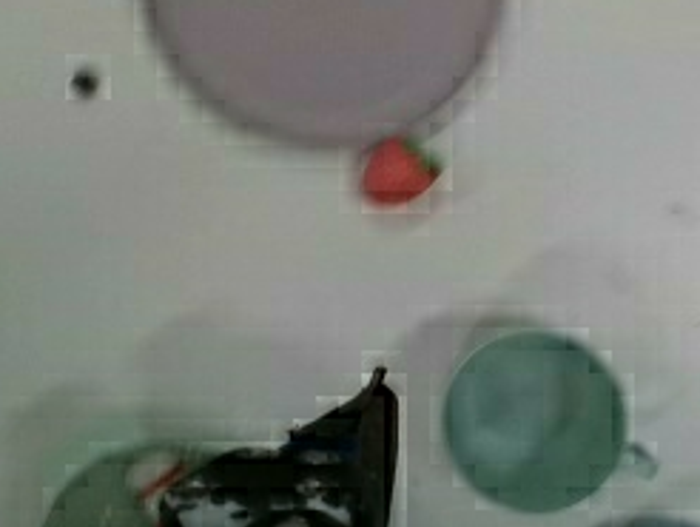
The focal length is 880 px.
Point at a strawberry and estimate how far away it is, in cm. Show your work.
Position in the image: (402, 169)
Edges: (376, 201), (417, 150)
Apparent size = sqrt((417 - 376)^2 + (201 - 150)^2) = 65 px
Physical size ≈ 4.5 cm
Distance from the camera = focal length * physical size / apparent size = 880 * 4.5 / 65 = 60.9 cm
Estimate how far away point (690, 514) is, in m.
0.605
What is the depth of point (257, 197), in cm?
60.4
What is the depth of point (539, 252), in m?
0.609
